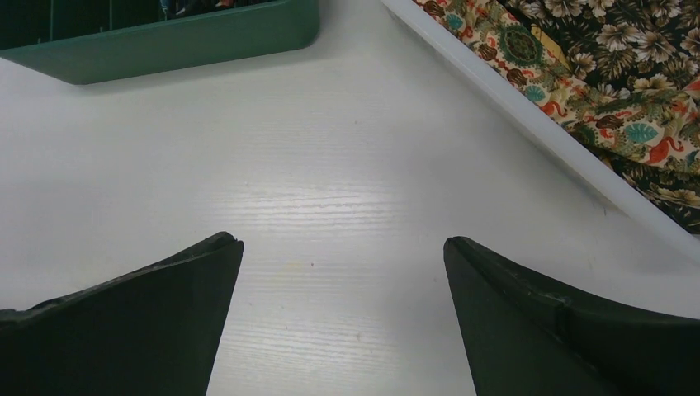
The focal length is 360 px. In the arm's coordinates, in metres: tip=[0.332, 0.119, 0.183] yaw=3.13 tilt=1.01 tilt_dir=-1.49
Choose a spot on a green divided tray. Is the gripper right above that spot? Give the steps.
Green divided tray: pixel (88, 41)
Going straight down, the gripper lands at: (372, 241)
Error right in the image ≈ -0.228 m
Error up in the image ≈ 0.162 m
Image right, in the arm's axes = (cos(yaw), sin(yaw)) = (cos(3.13), sin(3.13)) = (-1.000, 0.012)
Image up, in the arm's axes = (-sin(yaw), cos(yaw)) = (-0.012, -1.000)
Move = error right × image right + error up × image up = -0.228 × (-1.000, 0.012) + 0.162 × (-0.012, -1.000) = (0.226, -0.165) m
New position = tip + move = (0.332, 0.119) + (0.226, -0.165) = (0.558, -0.046) m
Distance to move = √(0.226² + (-0.165)²) = 0.280 m
Lined up (within 0.02 m)? 0.280 ≥ 0.02, so no
